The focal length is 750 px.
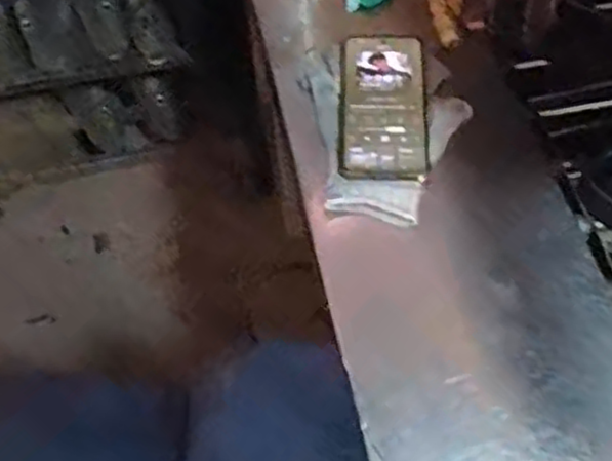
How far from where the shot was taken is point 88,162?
139.4 centimetres

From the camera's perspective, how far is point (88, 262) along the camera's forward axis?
147.5 centimetres

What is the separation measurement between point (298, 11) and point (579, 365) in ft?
1.402

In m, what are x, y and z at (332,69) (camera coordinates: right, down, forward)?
(0.026, -0.152, 0.698)

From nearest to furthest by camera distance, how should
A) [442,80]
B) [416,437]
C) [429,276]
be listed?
[416,437] → [429,276] → [442,80]

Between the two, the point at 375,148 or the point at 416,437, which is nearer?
the point at 416,437

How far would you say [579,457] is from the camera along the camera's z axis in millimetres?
537

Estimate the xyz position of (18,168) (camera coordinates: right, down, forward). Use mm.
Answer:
(-509, -112, 1364)

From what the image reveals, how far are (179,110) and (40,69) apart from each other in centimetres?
30.5

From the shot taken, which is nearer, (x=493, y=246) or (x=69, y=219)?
(x=493, y=246)

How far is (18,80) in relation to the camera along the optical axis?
3.731ft

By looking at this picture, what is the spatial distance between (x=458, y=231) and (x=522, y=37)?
9.10 inches

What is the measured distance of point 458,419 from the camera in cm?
55.1

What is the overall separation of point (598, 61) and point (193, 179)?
0.898 meters

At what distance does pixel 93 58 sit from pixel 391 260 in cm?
70.9

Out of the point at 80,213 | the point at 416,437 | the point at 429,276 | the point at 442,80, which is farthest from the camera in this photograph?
the point at 80,213

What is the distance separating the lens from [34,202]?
4.682ft

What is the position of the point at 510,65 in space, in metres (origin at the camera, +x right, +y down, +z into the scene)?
(0.204, -0.165, 0.733)

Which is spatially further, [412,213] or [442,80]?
[442,80]

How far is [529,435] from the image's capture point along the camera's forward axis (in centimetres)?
54.3

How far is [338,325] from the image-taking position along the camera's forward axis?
57.7 cm

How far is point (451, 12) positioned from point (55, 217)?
3.204ft

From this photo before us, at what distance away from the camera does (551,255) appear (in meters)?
0.624
